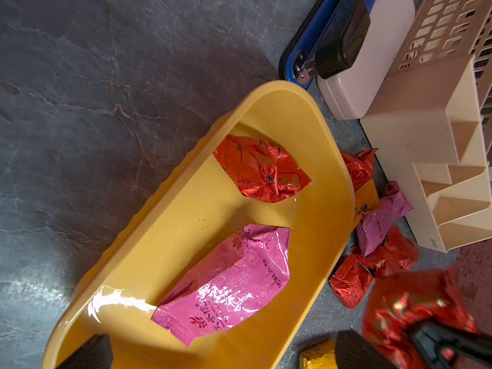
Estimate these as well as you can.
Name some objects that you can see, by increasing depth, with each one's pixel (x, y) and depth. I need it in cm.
1. pink snack packet: [237, 278], 19.3 cm
2. yellow wrapped candy: [367, 199], 28.4 cm
3. pink snack packet: [374, 227], 32.1 cm

